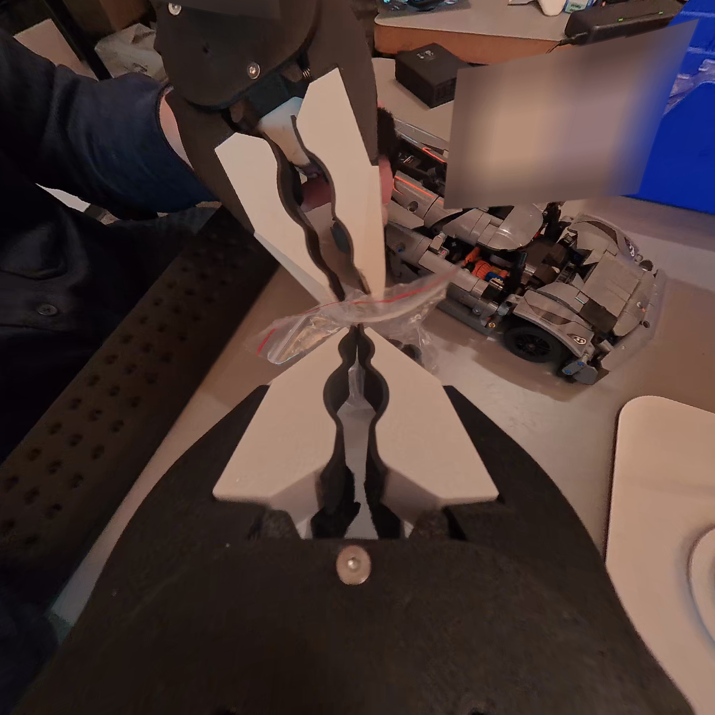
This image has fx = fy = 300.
- pixel (248, 384) depth (from camera): 26.4 cm
- pixel (141, 141) camera range: 27.3 cm
- the grey lego car at (542, 278) depth: 23.3 cm
- depth to pixel (280, 131): 15.0 cm
- extra depth of pixel (153, 342) over pixel (305, 317): 12.0 cm
- pixel (333, 430) z-depth: 7.9 cm
- pixel (311, 340) depth value: 14.6 cm
